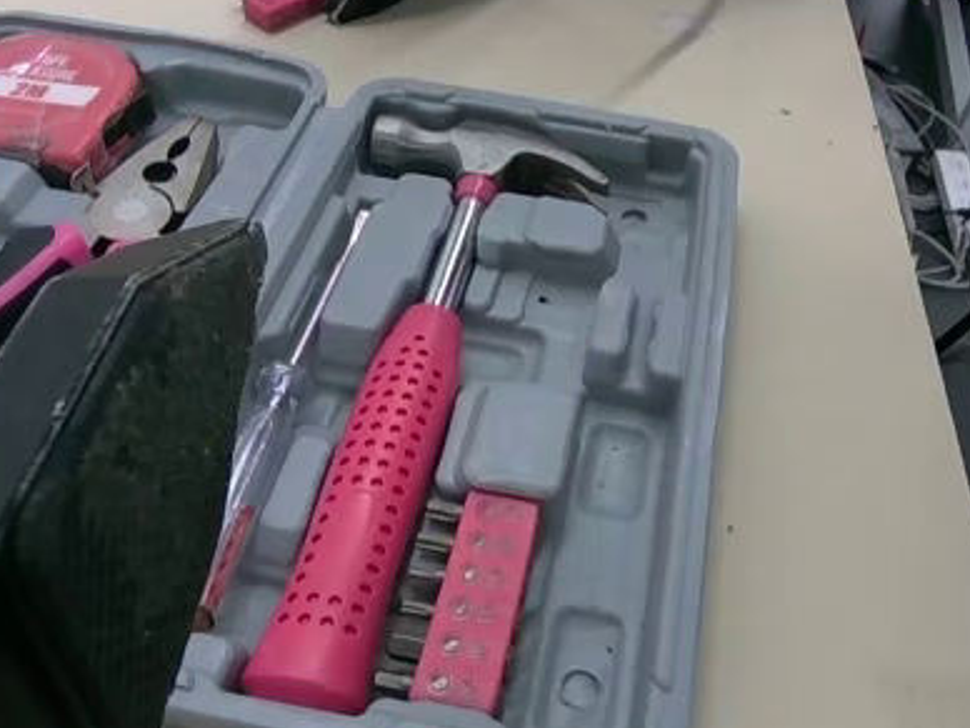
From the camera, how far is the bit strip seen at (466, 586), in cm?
It's roughly 19.0 cm from the lens.
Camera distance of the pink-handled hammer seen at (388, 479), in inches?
I'd estimate 8.0 in.
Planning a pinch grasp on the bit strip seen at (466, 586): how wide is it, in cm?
My estimate is 1.6 cm.
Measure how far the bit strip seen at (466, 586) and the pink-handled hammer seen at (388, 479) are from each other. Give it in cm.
Roughly 2.9 cm.
